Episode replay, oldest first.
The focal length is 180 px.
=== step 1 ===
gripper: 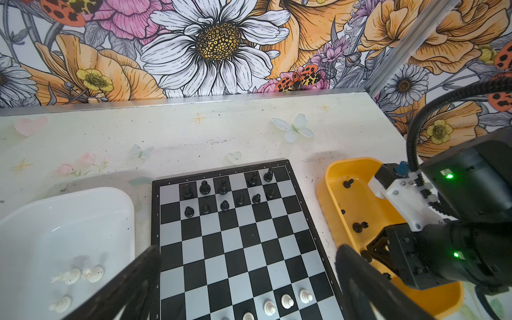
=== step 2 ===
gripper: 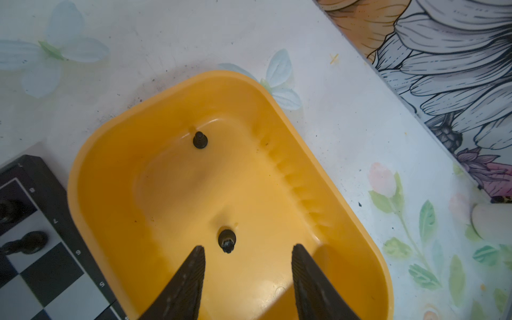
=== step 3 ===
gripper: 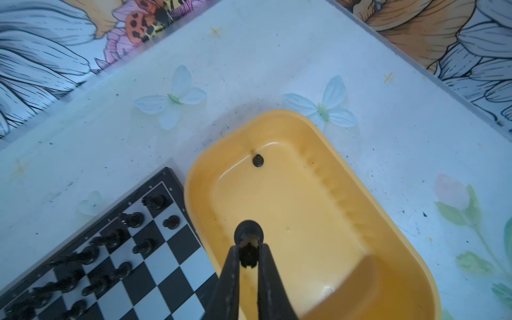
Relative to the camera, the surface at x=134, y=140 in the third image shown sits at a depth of 282 mm.
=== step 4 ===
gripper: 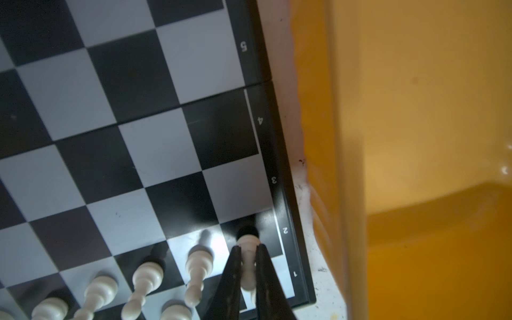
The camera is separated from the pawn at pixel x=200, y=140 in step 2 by 194 mm.
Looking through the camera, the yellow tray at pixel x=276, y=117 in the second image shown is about 163 mm away.
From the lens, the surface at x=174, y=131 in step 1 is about 423 mm away.
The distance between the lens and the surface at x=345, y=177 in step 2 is 233 mm.
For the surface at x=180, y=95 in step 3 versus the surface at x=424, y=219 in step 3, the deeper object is the surface at x=180, y=95 in step 3.
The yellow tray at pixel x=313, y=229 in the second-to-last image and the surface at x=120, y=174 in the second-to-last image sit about 284 mm from each other.
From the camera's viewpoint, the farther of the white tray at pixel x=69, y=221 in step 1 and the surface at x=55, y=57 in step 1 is the surface at x=55, y=57 in step 1.
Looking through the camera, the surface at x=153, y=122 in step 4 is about 89 mm away.
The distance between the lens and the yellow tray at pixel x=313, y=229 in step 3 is 231 mm.
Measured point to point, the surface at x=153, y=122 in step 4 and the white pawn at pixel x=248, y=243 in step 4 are 77 mm apart.
